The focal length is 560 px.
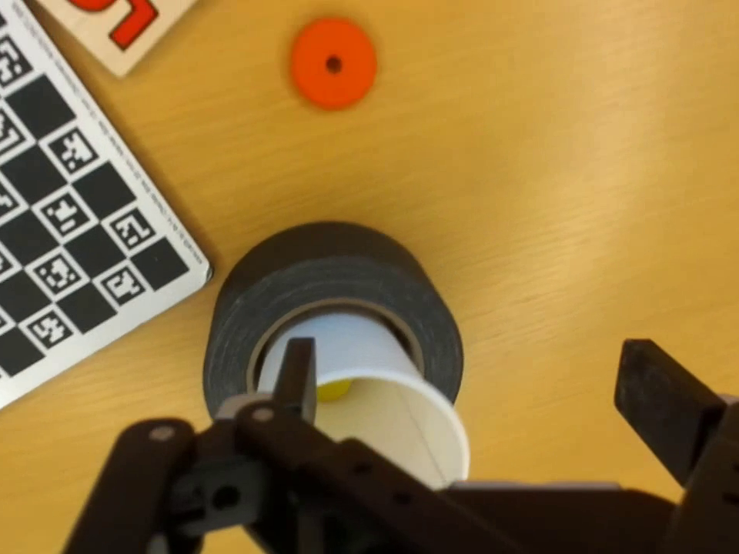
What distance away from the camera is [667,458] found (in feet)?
0.443

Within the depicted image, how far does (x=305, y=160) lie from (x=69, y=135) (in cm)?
10.0

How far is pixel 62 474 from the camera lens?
310 mm

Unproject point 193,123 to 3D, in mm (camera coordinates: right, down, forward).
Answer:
(-78, -68, 250)

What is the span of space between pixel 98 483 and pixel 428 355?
18.3cm

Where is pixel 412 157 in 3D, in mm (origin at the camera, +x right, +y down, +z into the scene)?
(21, -58, 273)

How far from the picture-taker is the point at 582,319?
327 millimetres

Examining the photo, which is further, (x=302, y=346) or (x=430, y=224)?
(x=430, y=224)

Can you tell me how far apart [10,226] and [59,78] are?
0.221 feet

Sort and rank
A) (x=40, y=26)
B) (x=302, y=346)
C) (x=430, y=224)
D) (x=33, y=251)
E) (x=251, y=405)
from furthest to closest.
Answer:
1. (x=430, y=224)
2. (x=33, y=251)
3. (x=40, y=26)
4. (x=302, y=346)
5. (x=251, y=405)

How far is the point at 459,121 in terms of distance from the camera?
269mm

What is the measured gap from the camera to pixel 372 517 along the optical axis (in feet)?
0.264

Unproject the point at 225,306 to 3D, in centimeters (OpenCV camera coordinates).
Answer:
(-6.3, 1.3, 24.7)

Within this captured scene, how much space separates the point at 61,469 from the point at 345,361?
0.211 meters

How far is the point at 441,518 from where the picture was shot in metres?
0.078

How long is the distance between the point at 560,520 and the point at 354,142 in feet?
0.678

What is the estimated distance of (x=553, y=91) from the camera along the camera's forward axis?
27.1 centimetres

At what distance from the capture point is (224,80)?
0.245 m

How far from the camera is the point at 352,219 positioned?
28.0 centimetres

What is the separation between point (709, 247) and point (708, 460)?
269 millimetres

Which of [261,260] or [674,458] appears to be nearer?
[674,458]

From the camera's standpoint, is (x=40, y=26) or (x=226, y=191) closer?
(x=40, y=26)

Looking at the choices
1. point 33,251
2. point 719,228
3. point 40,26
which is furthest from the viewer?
point 719,228
